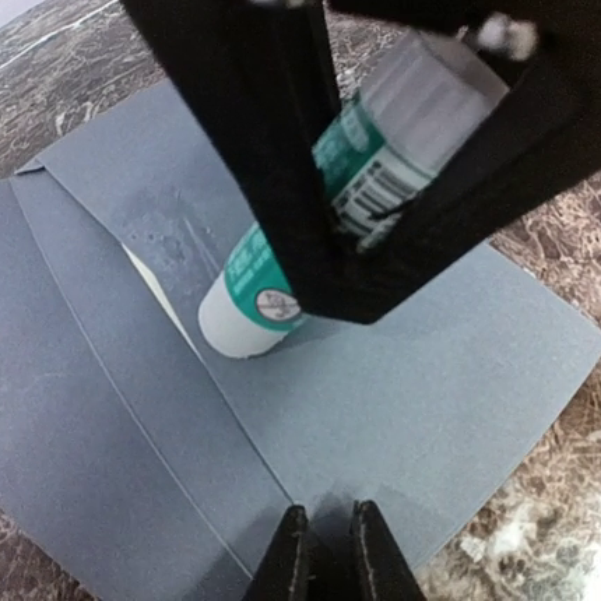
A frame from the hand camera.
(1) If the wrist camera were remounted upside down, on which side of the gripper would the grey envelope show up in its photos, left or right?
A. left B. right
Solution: B. right
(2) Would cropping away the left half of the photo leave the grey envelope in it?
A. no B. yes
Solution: A. no
